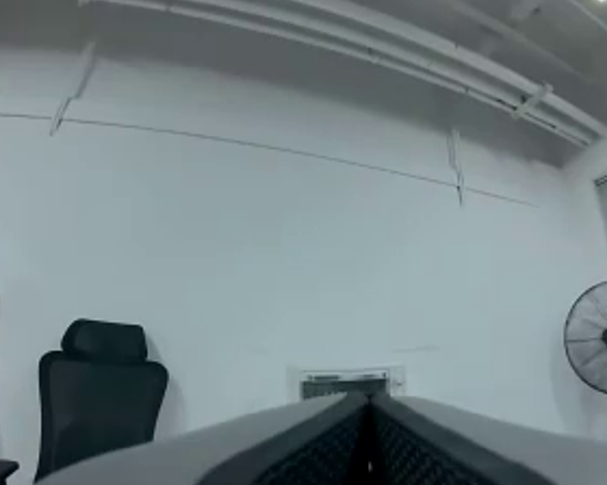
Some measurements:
Of point (471, 289) and point (534, 195), which one is farther from the camera?
point (534, 195)
How much extra depth does point (510, 156) have over point (460, 280)?
about 1.6 ft
For point (254, 358) and point (566, 9), whose distance to the camera is larger?
point (566, 9)
Depth reading at point (376, 332)?
about 5.3 ft
